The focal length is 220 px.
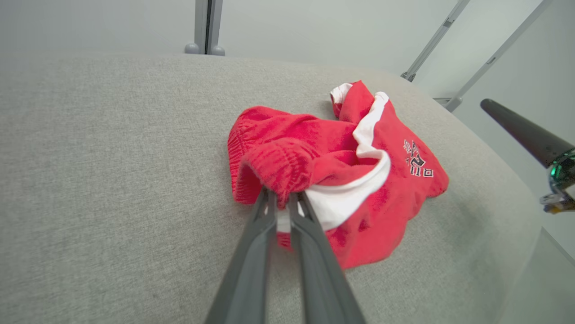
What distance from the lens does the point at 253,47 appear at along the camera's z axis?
676 millimetres

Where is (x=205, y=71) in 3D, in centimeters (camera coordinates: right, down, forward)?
(-11.5, -13.8, 29.8)

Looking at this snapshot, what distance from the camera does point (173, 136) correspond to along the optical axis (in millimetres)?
200

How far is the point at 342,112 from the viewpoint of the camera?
0.276 metres

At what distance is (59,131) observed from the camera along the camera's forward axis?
168 millimetres

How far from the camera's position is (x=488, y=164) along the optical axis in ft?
1.402

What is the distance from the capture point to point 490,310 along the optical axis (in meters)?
0.211

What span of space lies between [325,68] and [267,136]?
0.348 m

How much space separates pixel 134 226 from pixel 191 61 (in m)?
0.253

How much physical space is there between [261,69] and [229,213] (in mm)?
270

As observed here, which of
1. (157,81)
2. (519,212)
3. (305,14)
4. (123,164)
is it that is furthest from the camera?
(305,14)

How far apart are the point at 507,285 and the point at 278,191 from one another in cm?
32.2

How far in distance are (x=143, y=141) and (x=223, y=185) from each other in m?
0.080

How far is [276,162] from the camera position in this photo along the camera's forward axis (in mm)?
101

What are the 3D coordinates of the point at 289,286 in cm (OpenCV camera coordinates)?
(0.1, 8.4, 15.9)

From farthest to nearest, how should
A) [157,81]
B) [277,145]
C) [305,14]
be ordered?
[305,14] → [157,81] → [277,145]

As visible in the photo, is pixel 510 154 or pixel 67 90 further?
pixel 510 154

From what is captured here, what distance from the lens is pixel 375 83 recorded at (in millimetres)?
506

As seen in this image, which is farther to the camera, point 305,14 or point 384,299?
point 305,14

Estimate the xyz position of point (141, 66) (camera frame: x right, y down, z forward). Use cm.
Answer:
(-18.1, -13.0, 26.3)

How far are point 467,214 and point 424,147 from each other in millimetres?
111

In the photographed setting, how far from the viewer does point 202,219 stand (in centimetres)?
16.2
